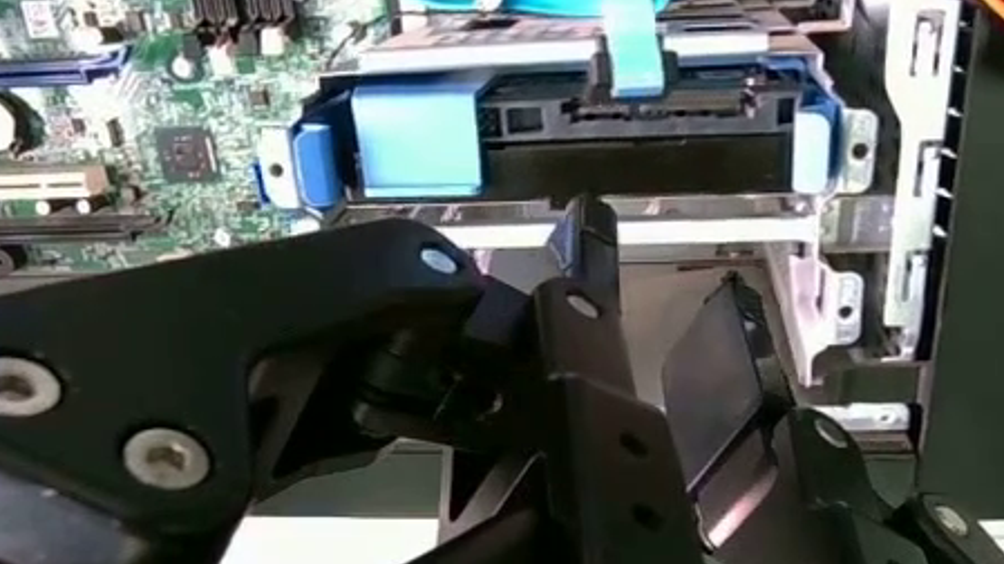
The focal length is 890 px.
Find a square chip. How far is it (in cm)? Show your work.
Location: (184, 146)
Opposite edges: (159, 155), (215, 155)
Apparent size = 215 − 159 = 56 px
True size ≈ 2.2 cm
Distance = focal length × true size / apparent size = 890 × 2.2 / 56 = 35.0 cm
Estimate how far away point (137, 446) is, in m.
0.068
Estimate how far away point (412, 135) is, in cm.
18.7
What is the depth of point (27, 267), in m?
0.366
